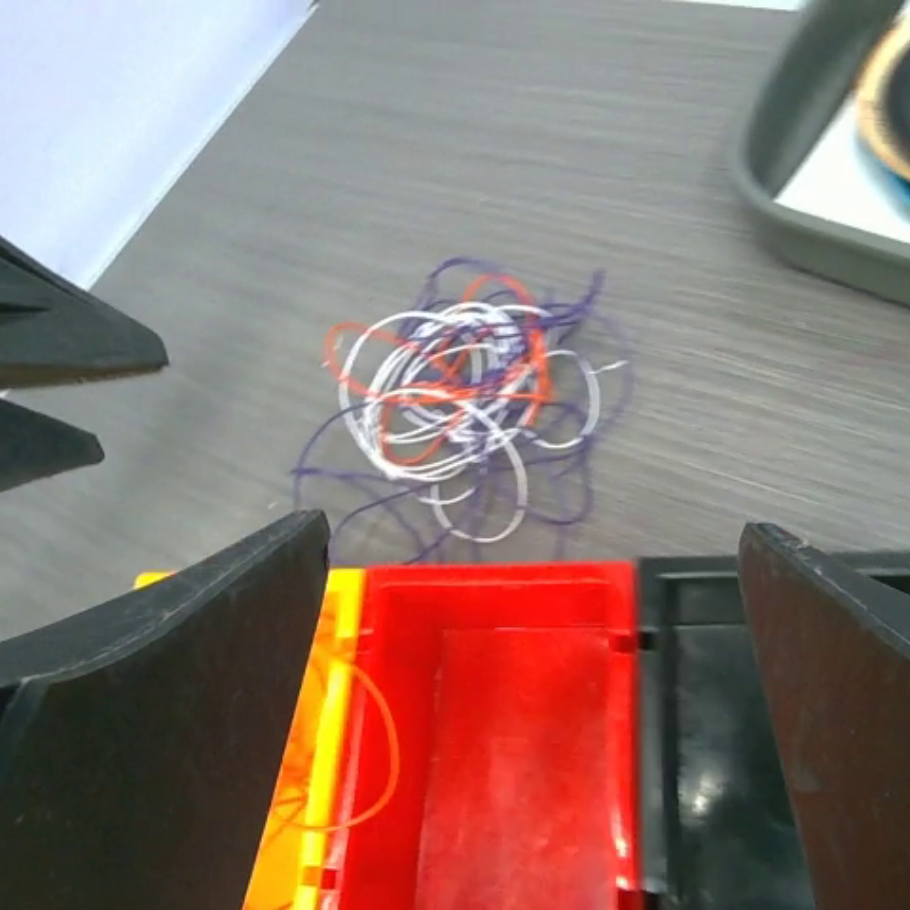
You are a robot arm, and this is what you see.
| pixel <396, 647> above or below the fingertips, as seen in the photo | below |
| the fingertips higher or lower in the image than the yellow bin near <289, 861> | higher |
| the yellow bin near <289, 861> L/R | left |
